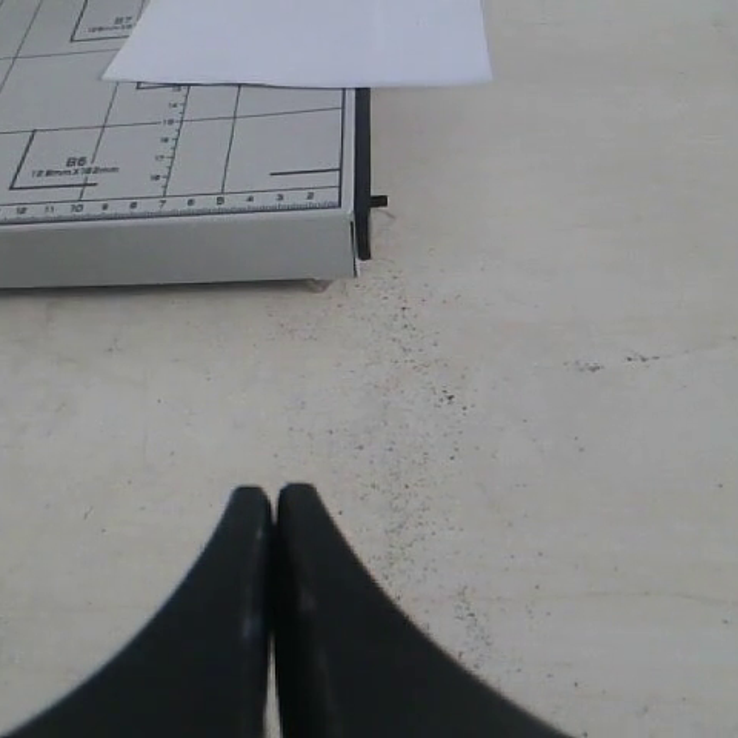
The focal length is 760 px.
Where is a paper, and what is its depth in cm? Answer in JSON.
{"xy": [185, 42], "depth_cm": 31.2}
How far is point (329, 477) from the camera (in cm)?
22.6
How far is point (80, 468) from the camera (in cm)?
24.2
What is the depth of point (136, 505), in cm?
23.1
